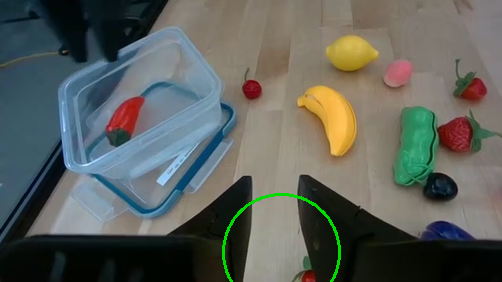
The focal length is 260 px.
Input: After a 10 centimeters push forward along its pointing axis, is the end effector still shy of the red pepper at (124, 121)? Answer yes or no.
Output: yes
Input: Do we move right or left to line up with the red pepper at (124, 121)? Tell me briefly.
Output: Hmm, left.
